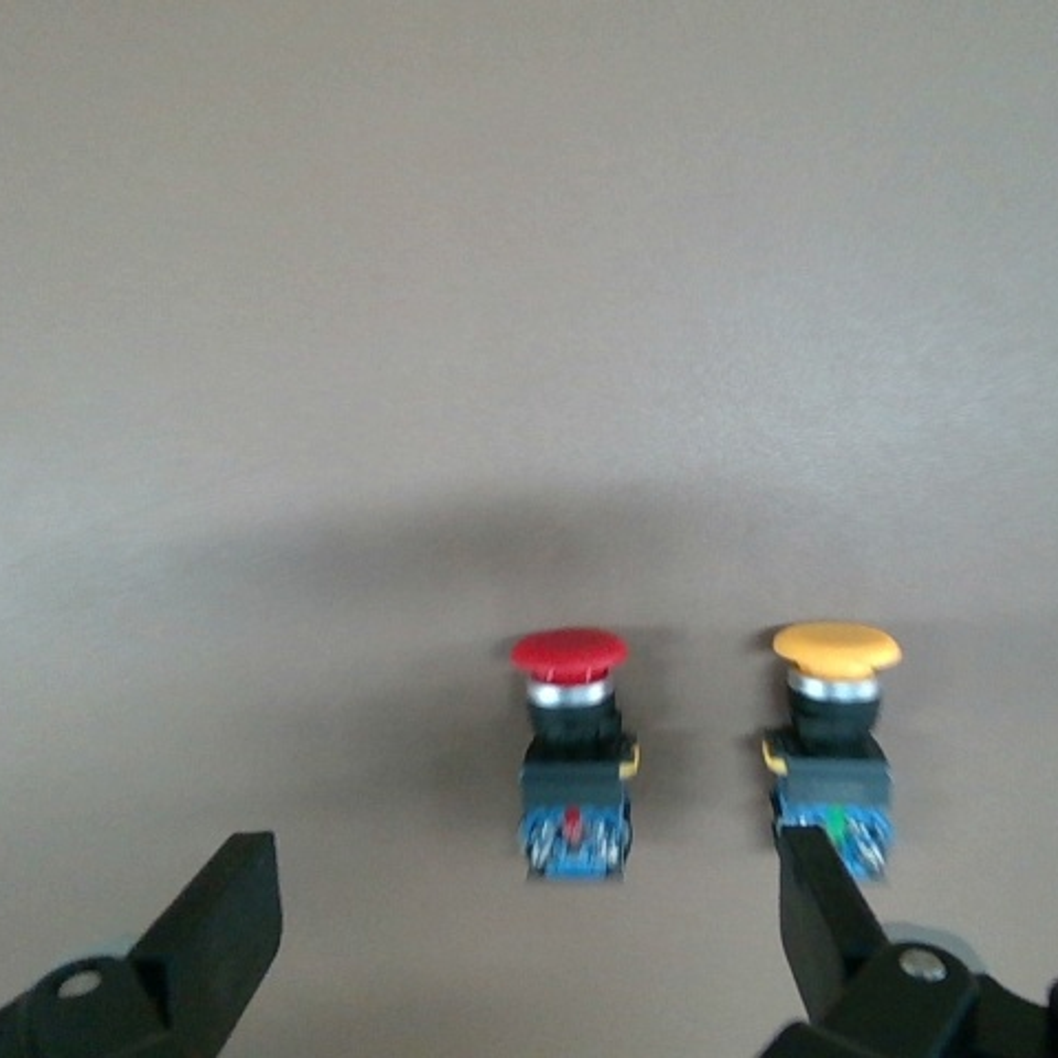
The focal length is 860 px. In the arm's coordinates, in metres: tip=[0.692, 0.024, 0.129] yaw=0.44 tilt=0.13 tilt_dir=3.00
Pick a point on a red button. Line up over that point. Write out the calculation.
Red button: pixel (574, 748)
Where the gripper would land: (584, 707)
Error right in the picture ≈ -0.005 m
Error up in the picture ≈ -0.014 m
Picture right, in the arm's axes = (cos(yaw), sin(yaw)) = (cos(0.44), sin(0.44)) = (0.905, 0.426)
Picture up, in the arm's axes = (-sin(yaw), cos(yaw)) = (-0.426, 0.905)
Move = error right × picture right + error up × picture up = -0.005 × (0.905, 0.426) + (-0.014) × (-0.426, 0.905) = (0.001, -0.015) m
Target = tip + move = (0.692, 0.024) + (0.001, -0.015) = (0.693, 0.009) m
Length of the move = √(0.001² + (-0.015)²) = 0.015 m
Lined up to begin with (within 0.02 m)? 0.015 < 0.02, so yes
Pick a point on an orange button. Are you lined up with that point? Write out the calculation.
Orange button: pixel (838, 739)
Where the gripper would land: (584, 707)
Error right in the picture ≈ 0.078 m
Error up in the picture ≈ -0.009 m
Picture right, in the arm's axes = (cos(yaw), sin(yaw)) = (cos(0.44), sin(0.44)) = (0.905, 0.426)
Picture up, in the arm's axes = (-sin(yaw), cos(yaw)) = (-0.426, 0.905)
Move = error right × picture right + error up × picture up = 0.078 × (0.905, 0.426) + (-0.009) × (-0.426, 0.905) = (0.074, 0.025) m
Target = tip + move = (0.692, 0.024) + (0.074, 0.025) = (0.766, 0.049) m
Length of the move = √(0.074² + 0.025²) = 0.078 m
Lined up (within 0.02 m)? 0.078 ≥ 0.02, so no
